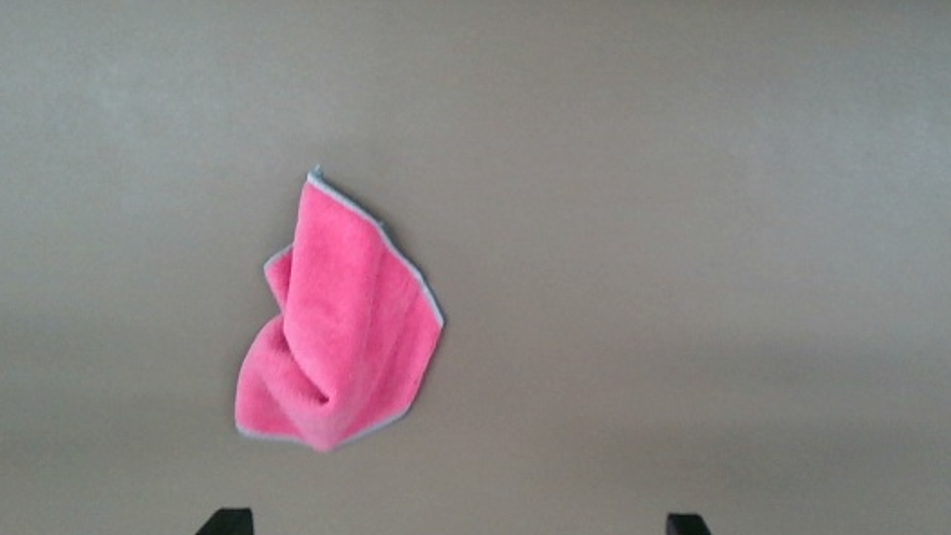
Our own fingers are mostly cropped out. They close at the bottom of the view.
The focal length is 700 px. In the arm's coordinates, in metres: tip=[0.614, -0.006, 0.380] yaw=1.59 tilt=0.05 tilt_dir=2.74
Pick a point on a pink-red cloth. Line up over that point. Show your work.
Pink-red cloth: at (338, 322)
Where the gripper would land: (484, 316)
Offset right in the image ≈ -0.103 m
Offset up in the image ≈ 0.002 m
Image right, in the arm's axes = (cos(yaw), sin(yaw)) = (cos(1.59), sin(1.59)) = (-0.019, 1.000)
Image up, in the arm's axes = (-sin(yaw), cos(yaw)) = (-1.000, -0.019)
Move = offset right × image right + offset up × image up = -0.103 × (-0.019, 1.000) + 0.002 × (-1.000, -0.019) = (0.000, -0.103) m
Target = tip + move = (0.614, -0.006) + (0.000, -0.103) = (0.614, -0.109) m
Distance to move = √(0.000² + (-0.103)²) = 0.103 m
Lined up before the move (within 0.02 m)? 0.103 ≥ 0.02, so no
